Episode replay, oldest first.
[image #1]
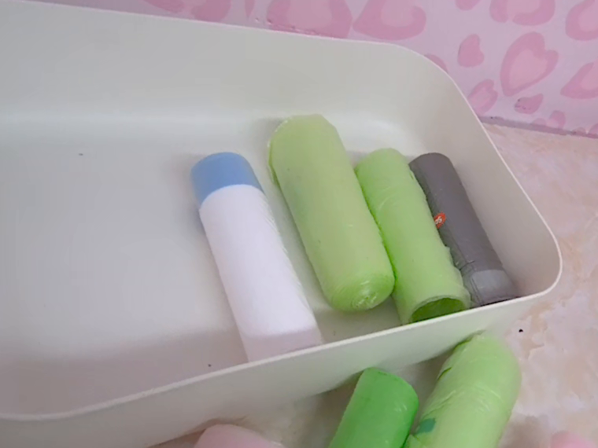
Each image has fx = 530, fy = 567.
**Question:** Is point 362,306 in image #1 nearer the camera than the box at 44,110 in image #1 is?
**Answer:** Yes.

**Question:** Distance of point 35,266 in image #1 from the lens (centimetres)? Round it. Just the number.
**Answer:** 36

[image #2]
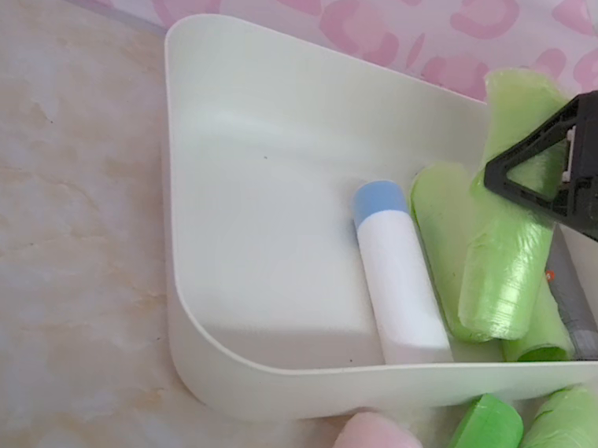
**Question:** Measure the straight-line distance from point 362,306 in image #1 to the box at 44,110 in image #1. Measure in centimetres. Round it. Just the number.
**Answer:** 24

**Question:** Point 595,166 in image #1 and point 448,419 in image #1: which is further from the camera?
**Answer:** point 595,166 in image #1

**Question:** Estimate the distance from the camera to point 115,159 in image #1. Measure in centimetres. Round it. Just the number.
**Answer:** 43

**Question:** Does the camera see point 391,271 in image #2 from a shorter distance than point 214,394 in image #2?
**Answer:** No.

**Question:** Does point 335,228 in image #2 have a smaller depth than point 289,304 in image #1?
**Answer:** No.

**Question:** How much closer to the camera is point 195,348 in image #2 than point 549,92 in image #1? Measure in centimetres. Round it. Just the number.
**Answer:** 35

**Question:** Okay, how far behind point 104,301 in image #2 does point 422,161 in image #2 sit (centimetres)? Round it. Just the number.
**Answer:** 17

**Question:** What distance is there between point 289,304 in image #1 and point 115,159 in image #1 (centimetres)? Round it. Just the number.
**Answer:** 17

